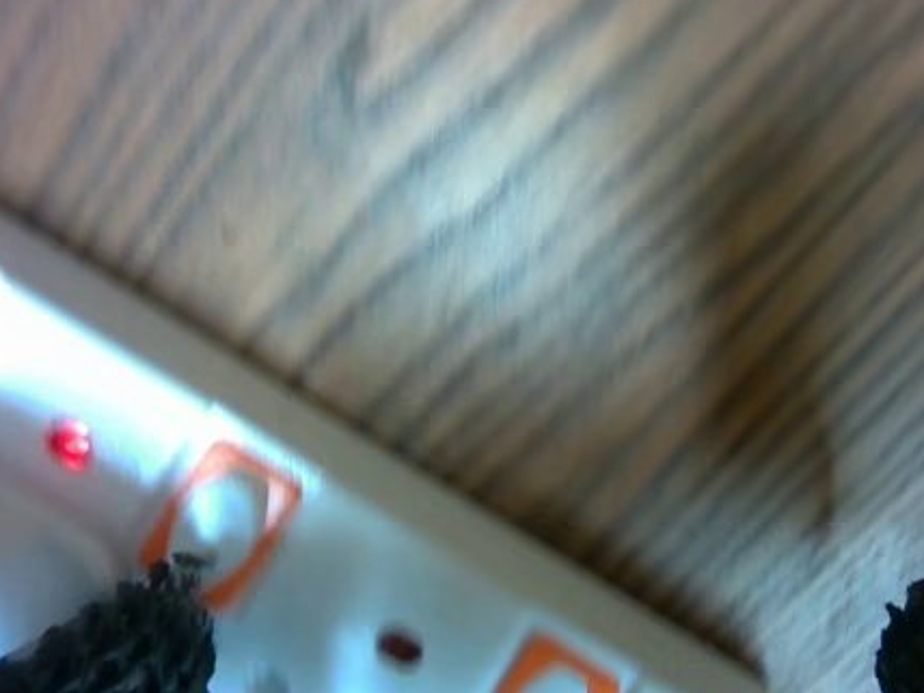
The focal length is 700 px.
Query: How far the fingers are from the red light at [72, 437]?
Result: About 7 cm.
